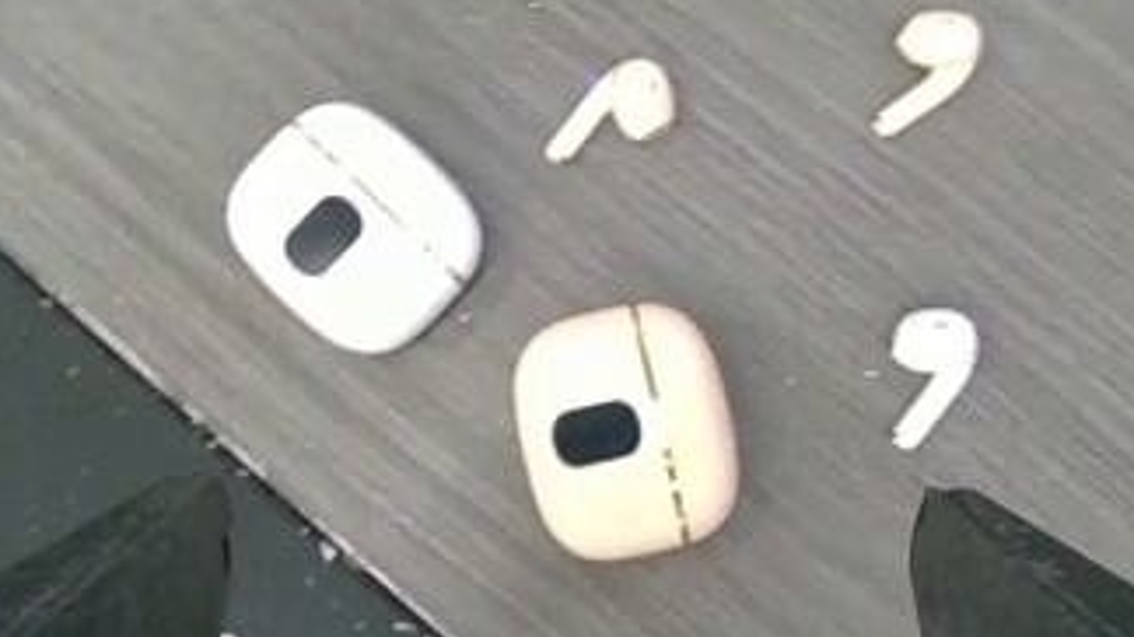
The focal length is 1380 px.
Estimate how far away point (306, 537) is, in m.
0.309
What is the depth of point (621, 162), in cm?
31.4
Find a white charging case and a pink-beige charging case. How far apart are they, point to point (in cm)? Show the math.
White charging case: pixel (358, 225), depth ~ 29.1 cm
Pink-beige charging case: pixel (621, 428), depth ~ 28.3 cm
Offset in the image plane ~ 7.0 cm
Depth offset = 29.1 - 28.3 = 0.8 cm
Distance = sqrt(offset in the image plane**2 + depth offset**2) = sqrt(7.0**2 + 0.8**2) = 7.0 cm
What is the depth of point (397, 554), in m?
0.307
